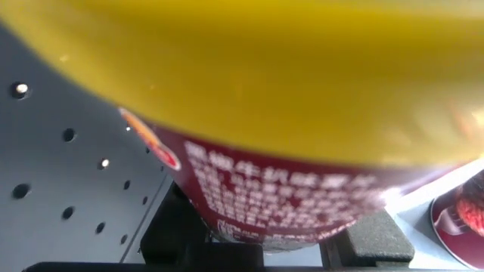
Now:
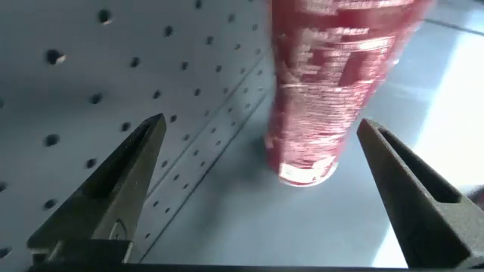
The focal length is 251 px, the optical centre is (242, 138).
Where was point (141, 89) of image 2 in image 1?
[42, 214]
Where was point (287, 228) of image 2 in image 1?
out of view
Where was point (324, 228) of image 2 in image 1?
out of view
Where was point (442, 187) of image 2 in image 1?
on the gripper
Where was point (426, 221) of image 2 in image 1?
on the gripper
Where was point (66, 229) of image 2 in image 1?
on the gripper
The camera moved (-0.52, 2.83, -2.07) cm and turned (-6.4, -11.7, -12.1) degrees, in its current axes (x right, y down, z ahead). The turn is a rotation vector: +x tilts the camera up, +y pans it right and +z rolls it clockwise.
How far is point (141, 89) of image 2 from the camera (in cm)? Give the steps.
In image 1: (42, 214)
Lens distortion: small
Without the rotation = (42, 214) rotated by (6.4, 11.7, 12.1) degrees = (110, 145)
Parallax in y = 145 − 89 = 56 px
Pixels from centre = 145 − 138 = 7 px
Depth = (focal length × move down − pixels from centre × move ahead) ÷ parallax = (251 × 2.83 − 7 × (-2.07)) ÷ 56 = (710.33 − (-14.49)) ÷ 56 = 724.82 ÷ 56 = 12.9 cm
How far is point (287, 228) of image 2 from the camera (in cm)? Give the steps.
In image 1: out of view, so can't triangulate
Depth ≈ 20.9 cm
